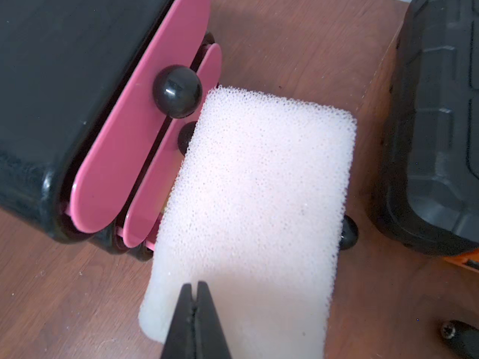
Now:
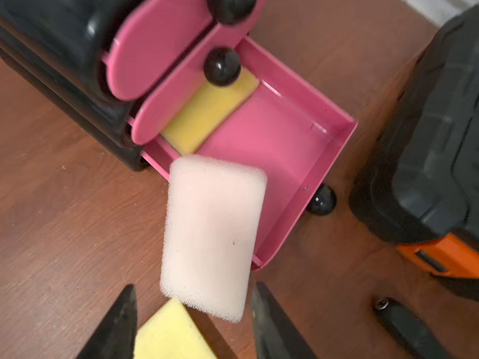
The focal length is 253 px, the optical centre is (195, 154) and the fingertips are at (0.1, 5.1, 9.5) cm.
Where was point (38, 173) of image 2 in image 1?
[58, 287]
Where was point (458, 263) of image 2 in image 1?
out of view
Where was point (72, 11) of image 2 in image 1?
[26, 178]
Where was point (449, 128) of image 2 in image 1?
[450, 119]
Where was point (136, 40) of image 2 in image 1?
[94, 177]
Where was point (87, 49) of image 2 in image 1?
[48, 207]
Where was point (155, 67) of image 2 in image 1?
[124, 182]
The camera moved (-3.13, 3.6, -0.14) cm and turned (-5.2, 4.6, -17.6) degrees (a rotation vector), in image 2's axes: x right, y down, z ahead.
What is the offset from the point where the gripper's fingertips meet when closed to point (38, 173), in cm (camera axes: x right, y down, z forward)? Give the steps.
Match in image 1: (58, 287)
Lens distortion: small, but non-square pixels can throw off triangulation
Depth ~ 26.6 cm
Right of the camera = (x - centre x) * depth / focal length = (38 - 195) * 26.6 / 253 = -16.5 cm
Down from the camera = (y - centre y) * depth / focal length = (173 - 154) * 26.6 / 253 = 2.0 cm
From the fingertips = (right, down, depth) - fingertips = (-16.5, 2.0, 26.6) - (0.1, 5.1, 9.5) = (-16.6, -3.1, 17.1) cm
Between the fingers? no
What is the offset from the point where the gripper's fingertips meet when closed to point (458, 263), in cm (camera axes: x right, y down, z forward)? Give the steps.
Match in image 1: out of view, so can't triangulate
Depth ~ 19.8 cm
Right of the camera ~ 20.6 cm
Down from the camera ~ 8.0 cm
From the fingertips = (right, down, depth) - fingertips = (20.6, 8.0, 19.8) - (0.1, 5.1, 9.5) = (20.5, 2.9, 10.3) cm
Between the fingers? no
